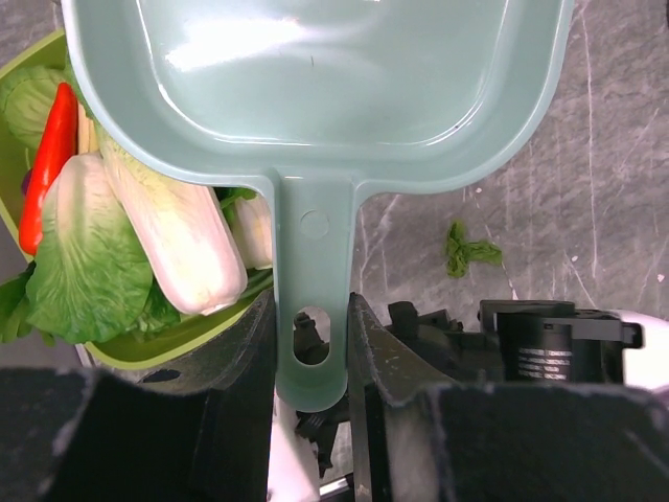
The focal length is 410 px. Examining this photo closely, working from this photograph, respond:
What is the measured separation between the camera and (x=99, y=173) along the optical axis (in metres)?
0.37

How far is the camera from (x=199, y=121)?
138 millimetres

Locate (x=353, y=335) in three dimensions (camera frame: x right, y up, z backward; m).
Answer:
(0.005, -0.021, -0.107)

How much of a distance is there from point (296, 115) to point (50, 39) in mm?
447

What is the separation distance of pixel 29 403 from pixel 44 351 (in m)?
0.55

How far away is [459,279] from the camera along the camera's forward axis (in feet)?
1.62

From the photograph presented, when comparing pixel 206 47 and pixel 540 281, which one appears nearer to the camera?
pixel 206 47

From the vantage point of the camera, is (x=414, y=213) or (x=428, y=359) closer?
(x=428, y=359)

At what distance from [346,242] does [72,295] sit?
317mm

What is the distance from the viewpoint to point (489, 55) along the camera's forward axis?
0.433 feet

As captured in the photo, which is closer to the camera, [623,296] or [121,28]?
[121,28]

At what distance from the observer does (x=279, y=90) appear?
136mm

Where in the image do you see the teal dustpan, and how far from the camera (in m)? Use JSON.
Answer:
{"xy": [314, 84], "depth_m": 0.135}

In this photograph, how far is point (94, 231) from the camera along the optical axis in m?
0.35

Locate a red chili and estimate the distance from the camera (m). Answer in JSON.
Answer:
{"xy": [47, 157], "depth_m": 0.399}

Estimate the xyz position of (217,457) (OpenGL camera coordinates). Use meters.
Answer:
(-0.018, -0.032, -0.063)

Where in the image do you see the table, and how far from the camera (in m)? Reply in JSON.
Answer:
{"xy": [617, 157], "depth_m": 0.500}

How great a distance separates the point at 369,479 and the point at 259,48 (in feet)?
0.41

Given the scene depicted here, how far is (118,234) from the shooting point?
35.3 cm

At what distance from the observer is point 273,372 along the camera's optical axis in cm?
12.3
